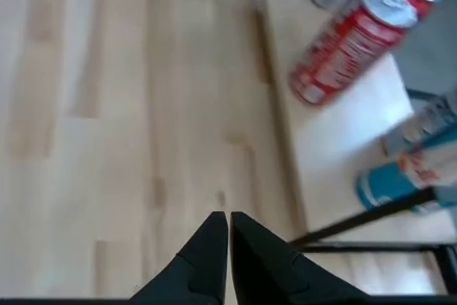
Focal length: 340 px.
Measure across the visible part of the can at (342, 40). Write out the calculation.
True size ≈ 5.6 cm
Opposite edges: (326, 26), (370, 64)
Size in the image = √((370 − 326)² + (64 − 26)²) = 58 px
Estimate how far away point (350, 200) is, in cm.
35.6
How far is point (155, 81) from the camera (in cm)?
39.8
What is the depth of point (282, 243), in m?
0.080
